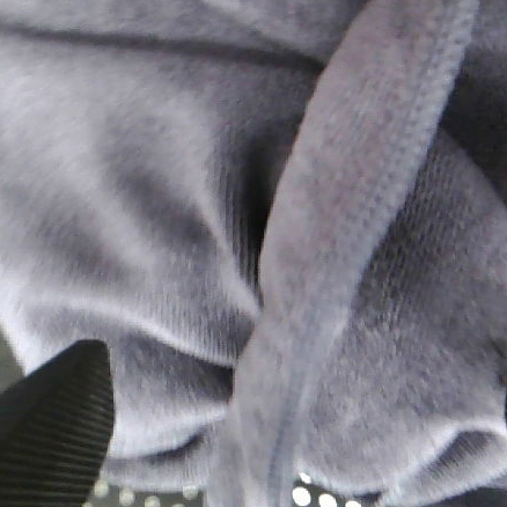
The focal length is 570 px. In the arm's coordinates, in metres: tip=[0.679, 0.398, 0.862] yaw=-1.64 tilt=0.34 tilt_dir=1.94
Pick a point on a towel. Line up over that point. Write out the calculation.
Towel: pixel (427, 325)
Going straight down, the gripper lands at: (308, 379)
Gap right in the image ≈ 0.022 m
Gap up in the image ≈ 0.001 m
Image right, in the arm's axes = (cos(yaw), sin(yaw)) = (cos(-1.64), sin(-1.64)) = (-0.069, -0.998)
Image up, in the arm's axes = (-sin(yaw), cos(yaw)) = (0.998, -0.069)
Move = gap right × image right + gap up × image up = 0.022 × (-0.069, -0.998) + 0.001 × (0.998, -0.069) = (-0.001, -0.022) m
New position = tip + move = (0.679, 0.398) + (-0.001, -0.022) = (0.678, 0.376) m
Distance to move = √((-0.001)² + (-0.022)²) = 0.022 m
Lined up already (within 0.02 m)? 0.022 ≥ 0.02, so no
